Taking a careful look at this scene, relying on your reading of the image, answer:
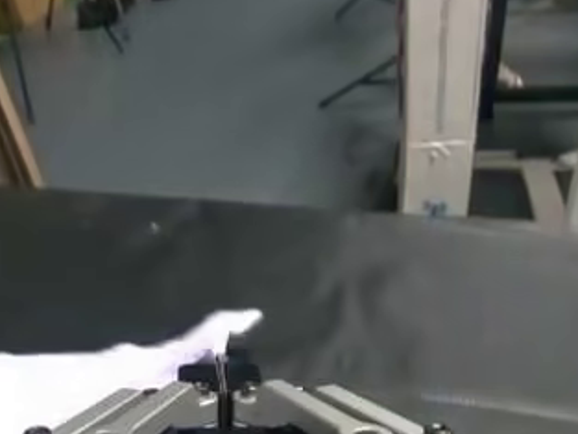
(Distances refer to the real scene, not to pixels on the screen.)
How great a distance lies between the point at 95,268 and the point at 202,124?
2.007 meters

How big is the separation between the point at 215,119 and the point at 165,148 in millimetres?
265

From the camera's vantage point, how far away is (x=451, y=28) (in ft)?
3.301

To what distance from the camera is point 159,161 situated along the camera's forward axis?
6.961ft

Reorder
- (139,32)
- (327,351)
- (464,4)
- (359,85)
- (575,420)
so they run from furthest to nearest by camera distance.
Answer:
(139,32) → (359,85) → (464,4) → (327,351) → (575,420)

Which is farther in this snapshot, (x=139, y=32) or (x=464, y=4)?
(x=139, y=32)

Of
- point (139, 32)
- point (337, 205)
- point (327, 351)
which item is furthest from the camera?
point (139, 32)

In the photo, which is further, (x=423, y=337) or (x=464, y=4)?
(x=464, y=4)

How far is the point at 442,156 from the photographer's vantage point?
3.741 ft

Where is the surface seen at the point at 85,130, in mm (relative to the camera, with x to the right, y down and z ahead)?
(-827, -354, 2388)

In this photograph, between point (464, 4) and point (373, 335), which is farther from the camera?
point (464, 4)

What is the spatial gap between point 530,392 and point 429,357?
0.144 ft

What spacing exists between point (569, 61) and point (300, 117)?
42.23 inches

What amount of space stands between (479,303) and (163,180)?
178.3cm

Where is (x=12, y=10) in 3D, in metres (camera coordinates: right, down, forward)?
(-1.580, -1.188, 3.287)

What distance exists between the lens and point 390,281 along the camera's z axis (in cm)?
34.5

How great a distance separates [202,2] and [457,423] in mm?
3694

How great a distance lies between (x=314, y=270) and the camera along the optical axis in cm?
35.6

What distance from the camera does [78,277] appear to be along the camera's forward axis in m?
0.361

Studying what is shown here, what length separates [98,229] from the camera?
0.400 metres

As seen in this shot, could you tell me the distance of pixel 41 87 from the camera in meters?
2.806

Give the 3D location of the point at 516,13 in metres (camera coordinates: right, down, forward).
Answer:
(1.023, -0.932, 3.011)

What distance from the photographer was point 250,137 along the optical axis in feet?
7.231
